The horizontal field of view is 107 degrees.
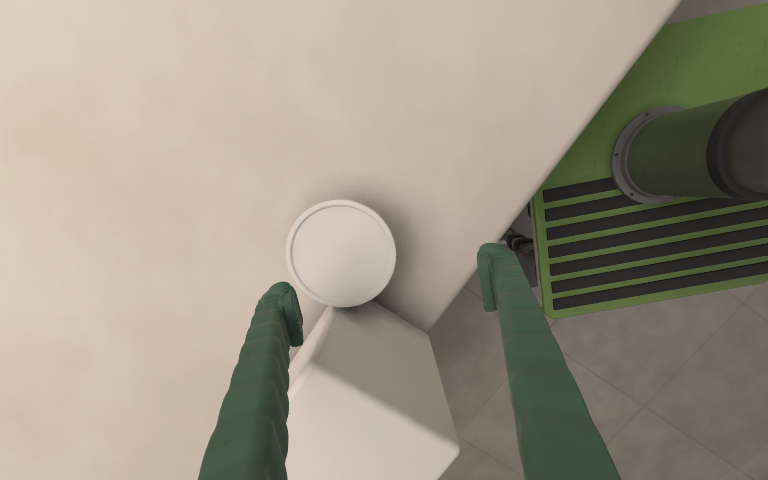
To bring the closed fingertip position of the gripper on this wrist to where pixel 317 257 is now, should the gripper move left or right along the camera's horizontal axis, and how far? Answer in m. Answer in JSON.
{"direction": "left", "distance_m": 0.072}

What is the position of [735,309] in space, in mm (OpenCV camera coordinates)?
(1477, 292, 1215)

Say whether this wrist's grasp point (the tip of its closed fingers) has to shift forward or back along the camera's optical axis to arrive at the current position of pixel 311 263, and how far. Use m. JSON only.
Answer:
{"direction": "forward", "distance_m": 0.070}

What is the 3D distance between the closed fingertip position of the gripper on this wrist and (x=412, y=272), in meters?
0.16

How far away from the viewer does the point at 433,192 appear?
36.3 centimetres

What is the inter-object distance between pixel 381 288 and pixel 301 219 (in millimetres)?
108

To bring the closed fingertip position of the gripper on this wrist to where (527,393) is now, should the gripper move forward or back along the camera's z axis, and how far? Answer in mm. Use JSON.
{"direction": "back", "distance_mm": 149}

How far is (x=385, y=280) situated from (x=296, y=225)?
4.20 inches

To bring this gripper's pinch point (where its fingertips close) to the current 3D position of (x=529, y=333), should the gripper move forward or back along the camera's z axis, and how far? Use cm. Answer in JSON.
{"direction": "back", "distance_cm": 12.1}

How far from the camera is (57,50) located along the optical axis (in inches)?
13.22

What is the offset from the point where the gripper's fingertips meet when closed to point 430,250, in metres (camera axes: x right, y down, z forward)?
(0.057, -0.023, 0.146)

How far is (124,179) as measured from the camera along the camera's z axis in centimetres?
36.3

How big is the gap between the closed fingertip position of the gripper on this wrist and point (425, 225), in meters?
0.16

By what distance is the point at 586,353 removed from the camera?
125.7 centimetres

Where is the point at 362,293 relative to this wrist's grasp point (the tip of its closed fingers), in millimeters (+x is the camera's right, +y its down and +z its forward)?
(-26, 20, 75)

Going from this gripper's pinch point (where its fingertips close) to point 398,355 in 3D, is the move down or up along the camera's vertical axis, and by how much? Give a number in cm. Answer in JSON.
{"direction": "down", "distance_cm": 8.1}

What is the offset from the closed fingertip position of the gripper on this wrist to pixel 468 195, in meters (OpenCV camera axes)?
(0.103, -0.093, 0.133)

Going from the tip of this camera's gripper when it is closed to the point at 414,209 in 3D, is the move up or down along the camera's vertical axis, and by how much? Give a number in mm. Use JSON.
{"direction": "up", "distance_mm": 76}

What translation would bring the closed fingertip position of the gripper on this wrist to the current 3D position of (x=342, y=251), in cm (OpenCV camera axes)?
(-4.6, -2.5, 6.7)

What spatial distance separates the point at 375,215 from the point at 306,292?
109 mm
